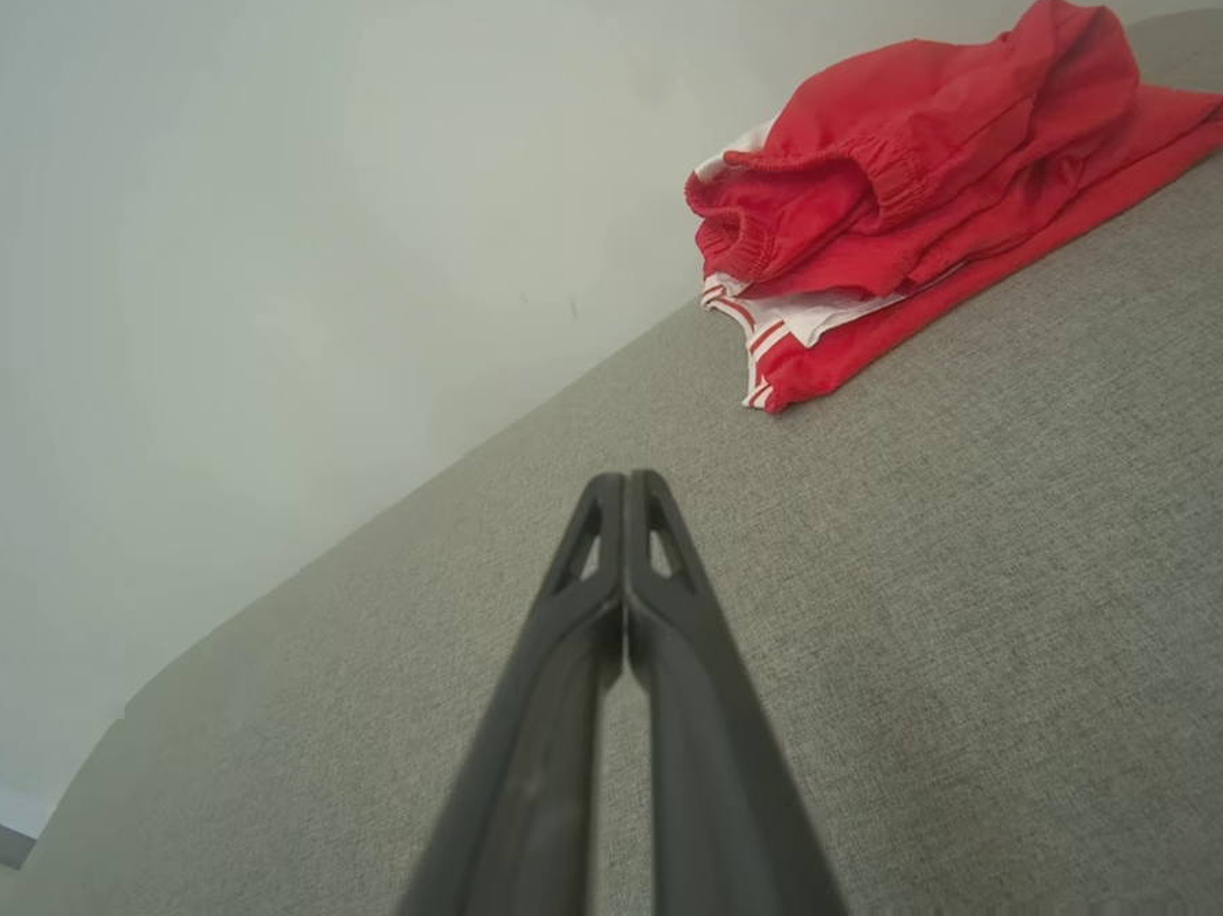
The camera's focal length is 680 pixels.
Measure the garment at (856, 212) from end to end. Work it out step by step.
Real size ≈ 21.7 cm
Edge pixels: (706, 306), (1129, 44)
Size in the image = √((1129 - 706)² + (306 - 44)²) = 498 px
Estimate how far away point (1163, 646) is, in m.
0.152
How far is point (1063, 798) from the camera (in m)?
0.145
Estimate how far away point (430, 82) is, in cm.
49.1
